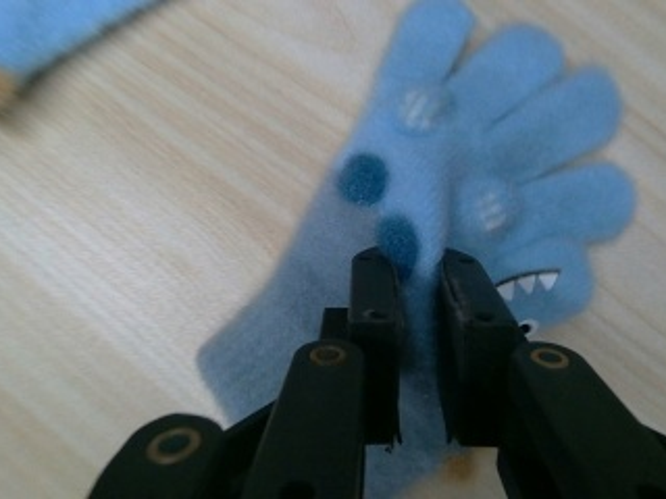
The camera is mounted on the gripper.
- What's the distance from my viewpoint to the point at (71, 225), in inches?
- 5.0 inches.
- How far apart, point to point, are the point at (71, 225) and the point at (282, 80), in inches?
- 2.7 inches.
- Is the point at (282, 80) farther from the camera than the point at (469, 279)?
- Yes.
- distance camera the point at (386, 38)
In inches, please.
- 4.6 inches.
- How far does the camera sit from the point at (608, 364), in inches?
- 4.4 inches.
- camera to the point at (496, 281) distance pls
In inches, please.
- 3.7 inches.
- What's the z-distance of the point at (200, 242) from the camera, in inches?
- 4.9 inches.
